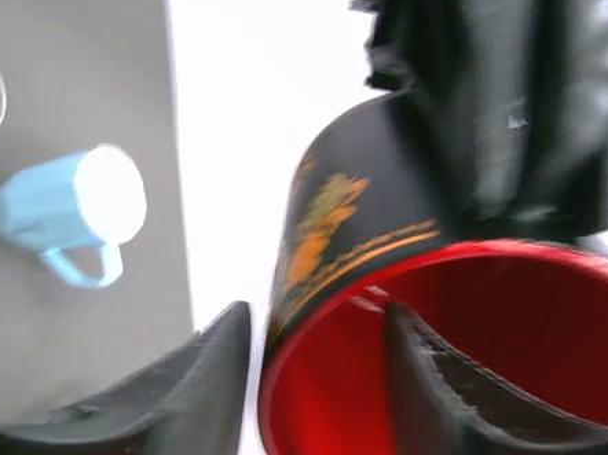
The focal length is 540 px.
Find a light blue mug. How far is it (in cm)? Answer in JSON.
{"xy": [77, 201], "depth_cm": 43.1}
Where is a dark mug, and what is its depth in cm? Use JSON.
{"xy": [555, 318], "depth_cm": 17.0}
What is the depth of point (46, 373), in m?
0.505
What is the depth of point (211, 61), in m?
0.849
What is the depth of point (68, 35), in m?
0.606
